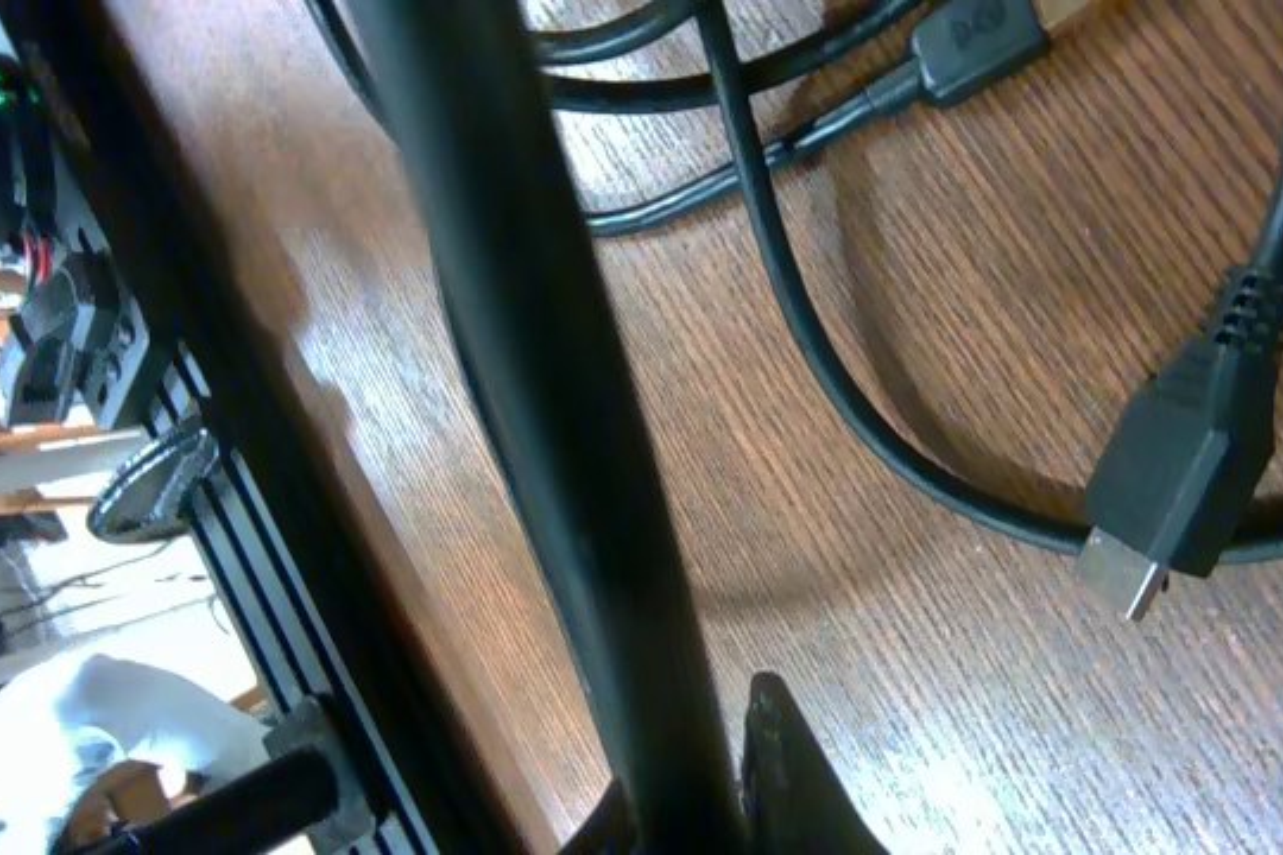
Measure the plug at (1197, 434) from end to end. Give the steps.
Real size ≈ 5.2 cm
Endpoints: (1115, 606), (1272, 278)
Size in pixels = √((1272 - 1115)² + (606 - 278)²) = 364 px
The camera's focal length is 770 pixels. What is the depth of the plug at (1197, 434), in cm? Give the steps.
Distance = focal length × real size / size in pixels = 770 × 5.2 / 364 = 11.0 cm
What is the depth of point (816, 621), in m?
0.162
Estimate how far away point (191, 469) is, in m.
0.254
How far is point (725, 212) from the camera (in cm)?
15.7
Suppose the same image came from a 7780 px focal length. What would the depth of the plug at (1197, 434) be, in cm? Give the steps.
Distance = focal length × real size / size in pixels = 7780 × 5.2 / 364 = 111.1 cm
